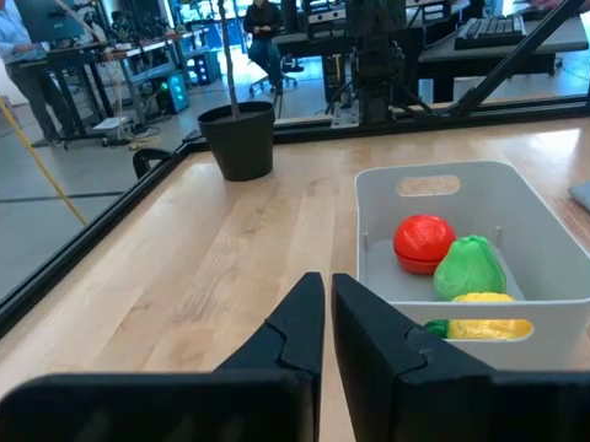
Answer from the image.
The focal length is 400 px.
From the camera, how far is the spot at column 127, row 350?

About 0.33 m.

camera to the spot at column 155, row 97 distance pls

About 4.41 m.

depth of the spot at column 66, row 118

About 3.99 m.

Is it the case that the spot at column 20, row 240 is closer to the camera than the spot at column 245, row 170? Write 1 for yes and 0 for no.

0

